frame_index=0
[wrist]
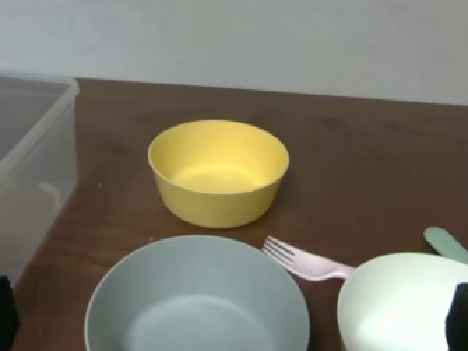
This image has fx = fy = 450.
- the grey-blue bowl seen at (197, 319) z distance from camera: 30 centimetres
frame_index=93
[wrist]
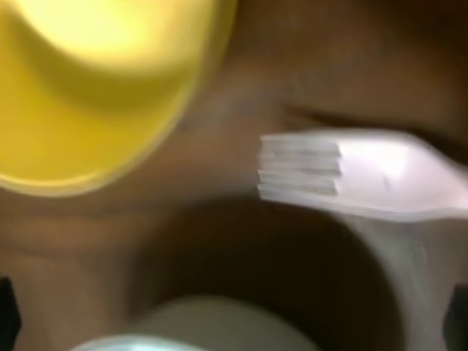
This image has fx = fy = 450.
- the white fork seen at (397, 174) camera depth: 14 centimetres
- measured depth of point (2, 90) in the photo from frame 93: 16 centimetres
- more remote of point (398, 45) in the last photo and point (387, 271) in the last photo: Point (387, 271) in the last photo
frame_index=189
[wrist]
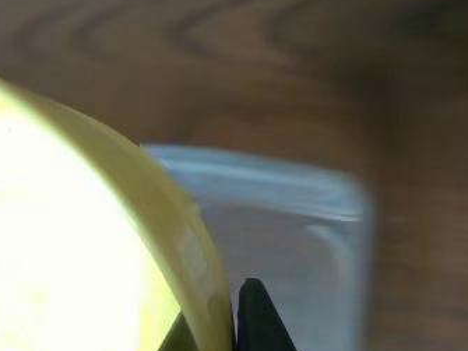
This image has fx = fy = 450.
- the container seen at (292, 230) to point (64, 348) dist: 22 centimetres
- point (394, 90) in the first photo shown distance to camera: 58 centimetres
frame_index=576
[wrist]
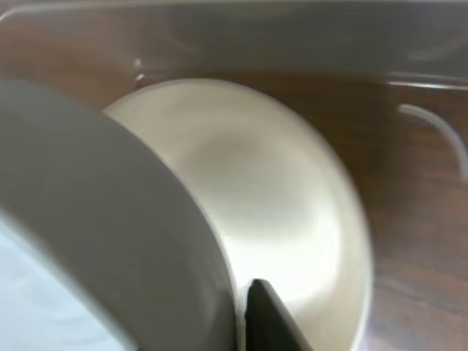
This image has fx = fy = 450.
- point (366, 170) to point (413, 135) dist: 2 centimetres
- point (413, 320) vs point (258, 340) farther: Point (413, 320)
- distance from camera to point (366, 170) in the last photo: 19 centimetres
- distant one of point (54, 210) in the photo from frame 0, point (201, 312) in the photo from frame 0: Point (54, 210) in the photo from frame 0
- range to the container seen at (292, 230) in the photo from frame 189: 32 centimetres
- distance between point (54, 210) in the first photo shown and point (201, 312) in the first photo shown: 15 centimetres
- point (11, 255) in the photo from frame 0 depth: 29 centimetres
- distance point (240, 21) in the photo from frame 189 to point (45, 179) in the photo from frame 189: 29 centimetres
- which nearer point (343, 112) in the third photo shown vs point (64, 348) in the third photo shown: Point (64, 348) in the third photo shown
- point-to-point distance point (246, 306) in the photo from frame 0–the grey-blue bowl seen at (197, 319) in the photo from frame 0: 3 centimetres
